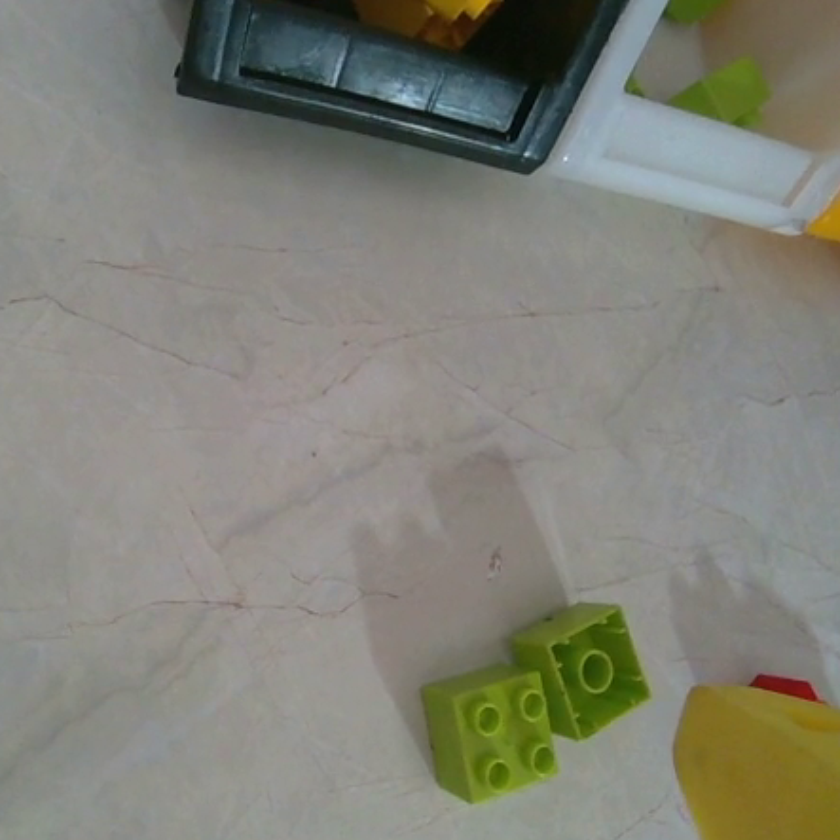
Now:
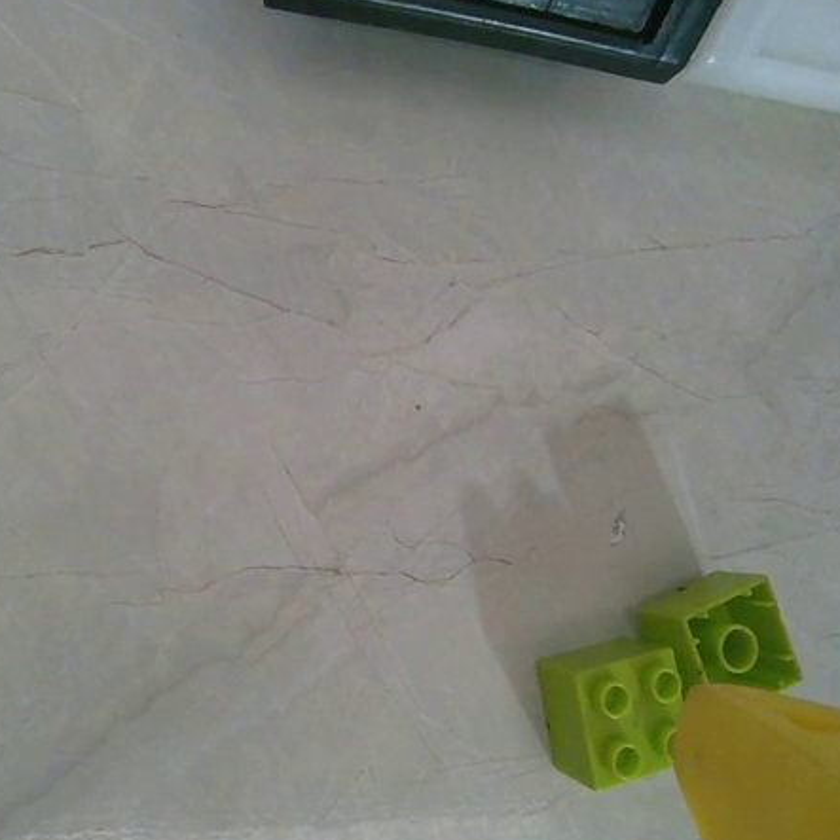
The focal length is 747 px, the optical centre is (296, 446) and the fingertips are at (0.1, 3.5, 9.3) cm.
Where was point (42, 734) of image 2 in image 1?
out of view
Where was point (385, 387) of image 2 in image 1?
[284, 436]
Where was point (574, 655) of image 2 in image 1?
[455, 680]
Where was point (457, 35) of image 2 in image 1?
[348, 126]
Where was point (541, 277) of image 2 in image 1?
[426, 338]
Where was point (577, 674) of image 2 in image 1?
[455, 696]
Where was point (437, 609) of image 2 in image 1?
[330, 640]
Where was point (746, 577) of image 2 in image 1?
[603, 607]
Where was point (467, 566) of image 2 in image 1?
[358, 599]
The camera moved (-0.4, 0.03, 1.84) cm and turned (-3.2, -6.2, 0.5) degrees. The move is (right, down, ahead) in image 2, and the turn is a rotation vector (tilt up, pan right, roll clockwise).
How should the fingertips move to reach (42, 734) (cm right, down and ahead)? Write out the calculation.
In image 1: out of view, so can't triangulate
Estimated depth: about 17.8 cm
Right of the camera = (x - centre x) * depth / focal length = (42 - 296) * 17.8 / 747 = -6.1 cm
Down from the camera = (y - centre y) * depth / focal length = (734 - 446) * 17.8 / 747 = 6.9 cm
From the fingertips = (right, down, depth) - fingertips = (-6.1, 6.9, 17.8) - (0.1, 3.5, 9.3) = (-6.2, 3.4, 8.5) cm
Would the fingertips close on that exact spot? no
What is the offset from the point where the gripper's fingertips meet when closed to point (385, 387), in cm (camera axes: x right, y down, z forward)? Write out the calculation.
In image 1: (284, 436)
Lens distortion: small
With the camera's turn undone = (284, 436) rotated by (3.2, 6.2, -0.5) degrees = (365, 394)
Parallax in x = 365 - 385 = -20 px
Pixels from centre = 365 - 296 = 69 px
Depth = (focal length * move right - pixels from centre * move ahead) / parallax = (747 * (-0.4) - 69 * 1.84) / (-20) = (-298.8 - 126.96) / (-20) = -425.76 / (-20) = 21.3 cm
Right of the camera = (x - centre x) * depth / focal length = (385 - 296) * 21.3 / 747 = 2.5 cm
Down from the camera = (y - centre y) * depth / focal length = (387 - 446) * 21.3 / 747 = -1.7 cm
From the fingertips = (right, down, depth) - fingertips = (2.5, -1.7, 21.3) - (0.1, 3.5, 9.3) = (2.4, -5.2, 12.0) cm
Would the fingertips close on that exact spot? no
